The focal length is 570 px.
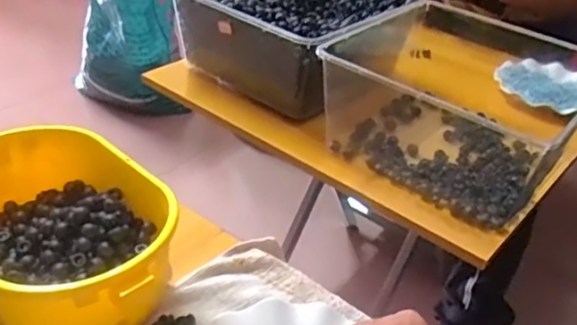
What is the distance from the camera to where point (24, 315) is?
42.4 cm

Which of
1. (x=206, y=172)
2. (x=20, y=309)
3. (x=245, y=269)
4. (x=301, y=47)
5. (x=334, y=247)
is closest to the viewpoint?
(x=20, y=309)

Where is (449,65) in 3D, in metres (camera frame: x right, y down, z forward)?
(0.294, -0.177, 1.051)

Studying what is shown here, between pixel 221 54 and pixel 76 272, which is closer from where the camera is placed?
pixel 76 272

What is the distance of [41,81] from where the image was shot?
2.071 meters

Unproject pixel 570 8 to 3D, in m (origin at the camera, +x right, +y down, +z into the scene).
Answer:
(0.572, -0.313, 1.172)

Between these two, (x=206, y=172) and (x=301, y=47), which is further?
(x=206, y=172)

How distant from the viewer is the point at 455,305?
1053 mm

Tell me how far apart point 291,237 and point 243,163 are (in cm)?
56.7

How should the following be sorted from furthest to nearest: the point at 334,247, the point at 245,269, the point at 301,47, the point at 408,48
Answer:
the point at 334,247, the point at 408,48, the point at 301,47, the point at 245,269

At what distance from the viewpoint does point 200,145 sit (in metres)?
1.766

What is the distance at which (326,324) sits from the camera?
510 millimetres

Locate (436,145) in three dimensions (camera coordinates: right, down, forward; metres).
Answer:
(0.212, -0.025, 0.823)

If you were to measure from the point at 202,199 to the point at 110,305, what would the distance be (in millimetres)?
1395

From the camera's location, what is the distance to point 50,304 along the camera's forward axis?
0.411m

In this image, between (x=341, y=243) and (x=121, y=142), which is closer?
(x=341, y=243)

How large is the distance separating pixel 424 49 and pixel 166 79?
488 mm

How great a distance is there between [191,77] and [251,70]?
149 mm

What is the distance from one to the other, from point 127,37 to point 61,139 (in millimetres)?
1048

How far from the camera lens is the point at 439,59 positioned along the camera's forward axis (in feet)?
3.457

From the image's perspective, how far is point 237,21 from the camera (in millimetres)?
805

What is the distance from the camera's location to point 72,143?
57.7 cm

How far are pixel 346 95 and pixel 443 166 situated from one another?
0.633 feet
